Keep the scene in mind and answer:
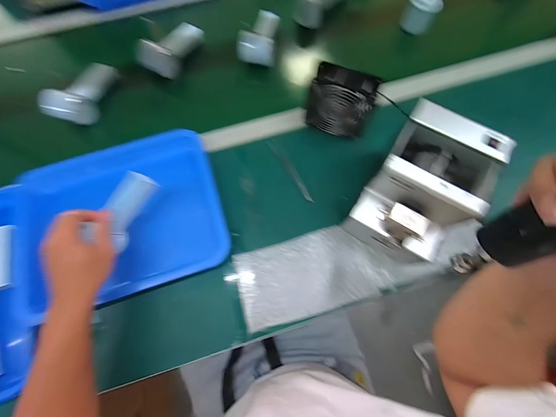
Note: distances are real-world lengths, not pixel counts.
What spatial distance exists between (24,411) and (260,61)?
0.643 metres

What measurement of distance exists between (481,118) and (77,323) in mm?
705

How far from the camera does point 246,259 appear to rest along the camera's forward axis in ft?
1.355

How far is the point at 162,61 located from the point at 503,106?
0.644 m

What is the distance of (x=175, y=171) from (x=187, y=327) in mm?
270

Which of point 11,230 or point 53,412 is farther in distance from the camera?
point 11,230

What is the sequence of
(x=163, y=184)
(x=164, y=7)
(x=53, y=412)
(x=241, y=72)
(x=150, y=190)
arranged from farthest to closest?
1. (x=164, y=7)
2. (x=241, y=72)
3. (x=163, y=184)
4. (x=150, y=190)
5. (x=53, y=412)

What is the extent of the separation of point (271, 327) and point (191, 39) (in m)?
0.616

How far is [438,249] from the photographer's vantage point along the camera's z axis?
0.342 metres

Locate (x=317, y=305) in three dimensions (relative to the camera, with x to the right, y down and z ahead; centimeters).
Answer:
(6.3, 15.4, 38.3)

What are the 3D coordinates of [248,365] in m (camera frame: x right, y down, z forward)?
(-0.056, 0.301, 0.462)

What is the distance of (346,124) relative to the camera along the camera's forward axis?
446 millimetres

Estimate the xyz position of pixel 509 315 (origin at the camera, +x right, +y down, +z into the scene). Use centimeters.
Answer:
(19.4, 9.0, 20.2)

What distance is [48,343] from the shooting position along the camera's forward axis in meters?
0.288

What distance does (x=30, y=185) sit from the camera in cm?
39.9

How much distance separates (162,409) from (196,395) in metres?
0.492

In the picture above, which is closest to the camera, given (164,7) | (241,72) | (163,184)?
(163,184)

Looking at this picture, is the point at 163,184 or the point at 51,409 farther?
the point at 163,184

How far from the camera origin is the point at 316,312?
0.381 m

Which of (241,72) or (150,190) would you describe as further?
(241,72)

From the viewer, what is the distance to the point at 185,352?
39.2cm

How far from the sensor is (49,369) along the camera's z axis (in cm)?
28.1

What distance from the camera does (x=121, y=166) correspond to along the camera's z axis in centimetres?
43.5
